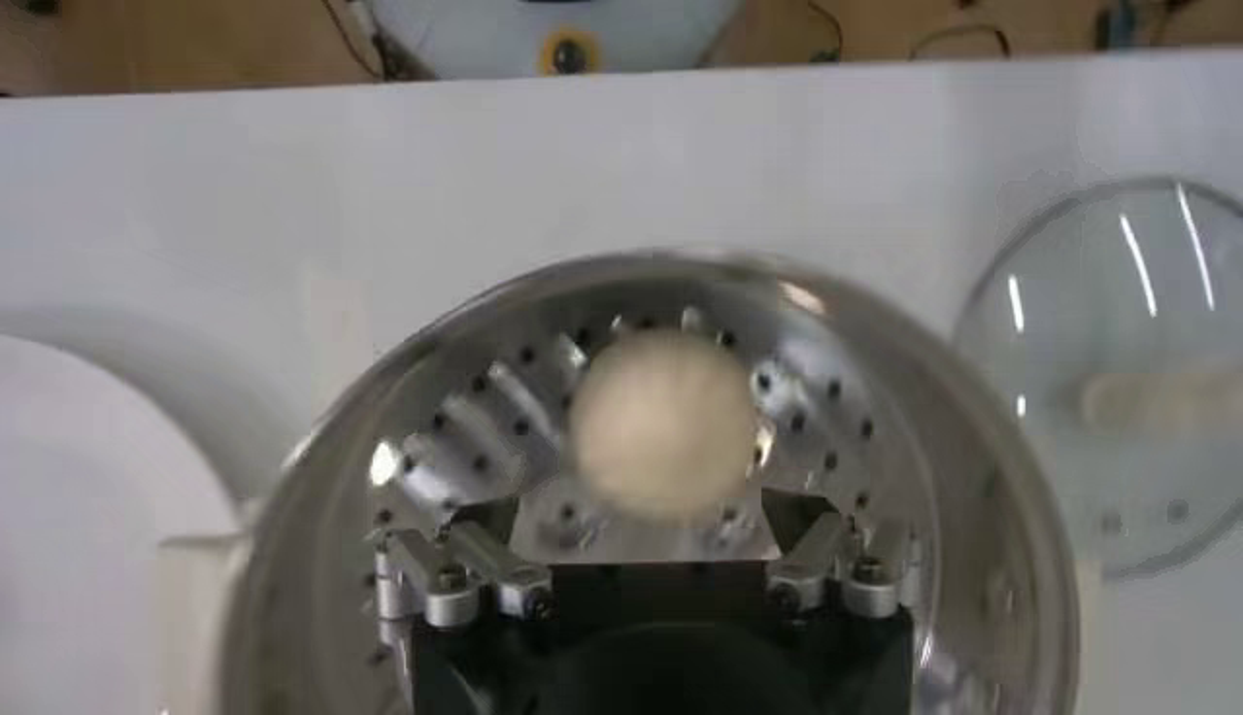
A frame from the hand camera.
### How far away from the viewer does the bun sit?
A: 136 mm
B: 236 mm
B

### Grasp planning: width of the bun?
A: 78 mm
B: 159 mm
A

